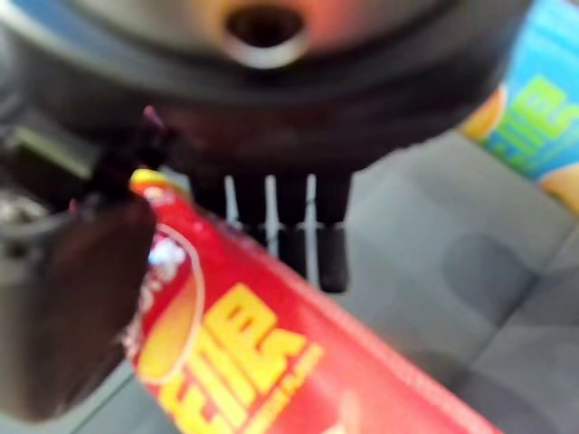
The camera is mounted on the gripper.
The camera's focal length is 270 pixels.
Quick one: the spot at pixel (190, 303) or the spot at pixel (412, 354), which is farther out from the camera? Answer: spot at pixel (412, 354)
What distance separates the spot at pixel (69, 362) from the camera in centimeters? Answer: 7.5
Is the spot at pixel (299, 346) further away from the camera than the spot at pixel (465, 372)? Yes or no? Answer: No
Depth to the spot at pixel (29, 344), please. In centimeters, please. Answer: 6.6
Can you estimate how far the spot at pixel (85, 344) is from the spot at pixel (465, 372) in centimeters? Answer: 27.6
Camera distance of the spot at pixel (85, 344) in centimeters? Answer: 7.8
